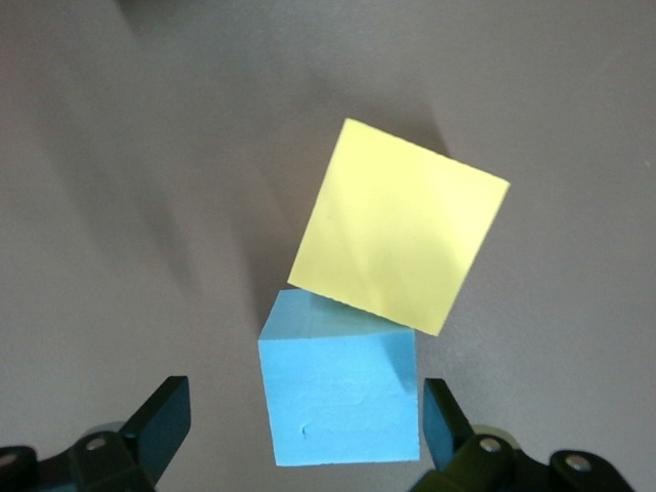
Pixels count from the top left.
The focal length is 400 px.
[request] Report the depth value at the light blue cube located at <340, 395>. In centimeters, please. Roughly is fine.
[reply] Roughly 15 centimeters.
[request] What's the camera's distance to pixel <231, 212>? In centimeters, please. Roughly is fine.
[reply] Roughly 20 centimeters.
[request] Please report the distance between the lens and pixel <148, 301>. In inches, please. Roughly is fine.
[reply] Roughly 8 inches.
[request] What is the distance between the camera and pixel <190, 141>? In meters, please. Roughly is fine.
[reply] Roughly 0.19 meters.
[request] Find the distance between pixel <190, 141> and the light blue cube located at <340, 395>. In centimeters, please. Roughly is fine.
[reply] Roughly 14 centimeters.
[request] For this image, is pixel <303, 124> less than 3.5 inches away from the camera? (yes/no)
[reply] No.
